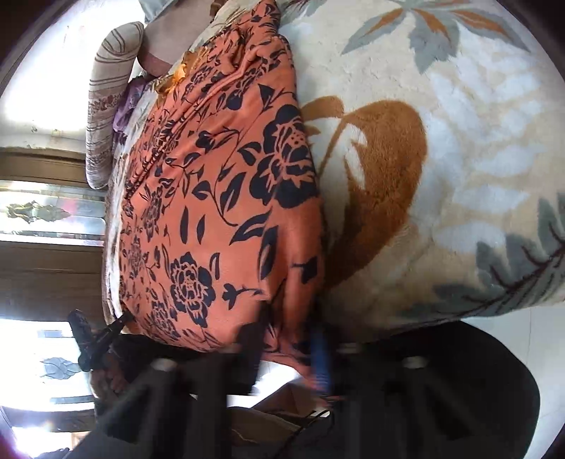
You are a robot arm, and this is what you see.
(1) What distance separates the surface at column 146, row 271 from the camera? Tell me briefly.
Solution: About 25.3 centimeters from the camera.
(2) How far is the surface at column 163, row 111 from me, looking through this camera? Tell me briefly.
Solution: 28.9 centimeters or so.
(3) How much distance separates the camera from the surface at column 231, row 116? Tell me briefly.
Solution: 15.1 centimeters, roughly.
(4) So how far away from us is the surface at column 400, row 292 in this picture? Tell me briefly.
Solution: Around 8.7 centimeters.
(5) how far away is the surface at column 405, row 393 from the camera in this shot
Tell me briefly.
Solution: Maybe 5.2 centimeters.
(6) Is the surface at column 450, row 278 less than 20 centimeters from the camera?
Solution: yes
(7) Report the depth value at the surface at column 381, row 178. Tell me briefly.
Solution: 9.0 centimeters from the camera.
